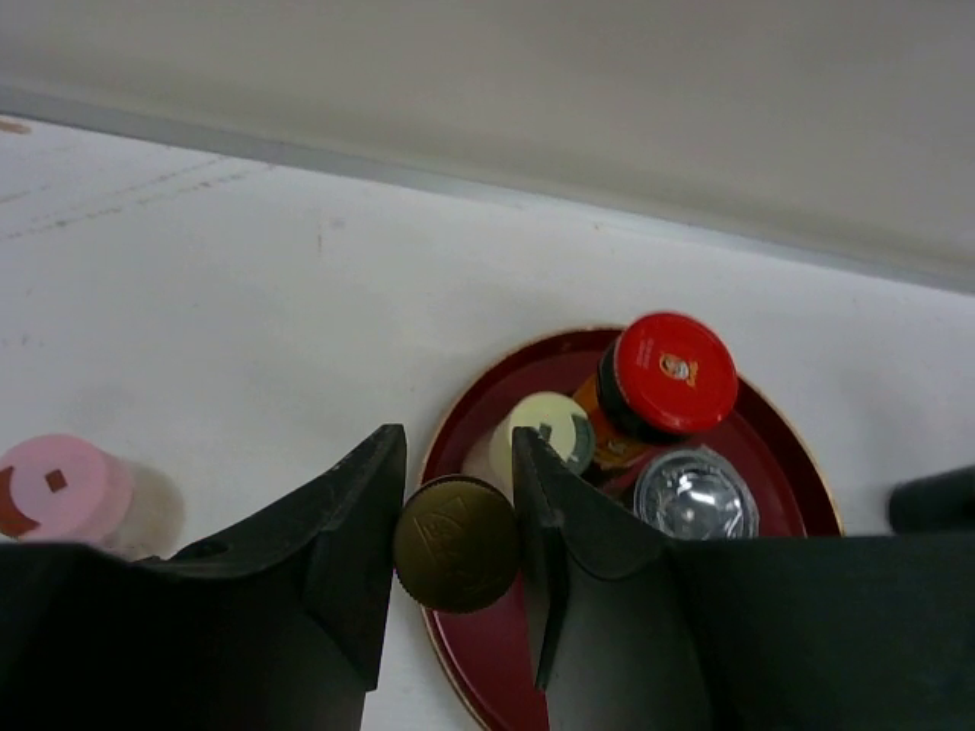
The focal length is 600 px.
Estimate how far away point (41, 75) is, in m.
0.451
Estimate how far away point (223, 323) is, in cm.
40.5
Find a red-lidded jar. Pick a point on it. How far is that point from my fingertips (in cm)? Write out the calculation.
Where the fingertips would meet: at (457, 440), depth ~ 14.9 cm
Red-lidded jar: at (661, 387), depth ~ 29.4 cm
Forward = object depth - fingertip depth = 29.4 - 14.9 = 14.5 cm
Right of the fingertips ~ 9.7 cm
Down from the fingertips ~ -1.0 cm
Straight-line distance = sqrt(forward**2 + right**2 + down**2) = sqrt(14.5**2 + 9.7**2 + (-1.0)**2) = 17.5 cm
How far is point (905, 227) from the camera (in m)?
0.533
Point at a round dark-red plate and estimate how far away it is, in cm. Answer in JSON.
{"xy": [482, 646], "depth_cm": 35.6}
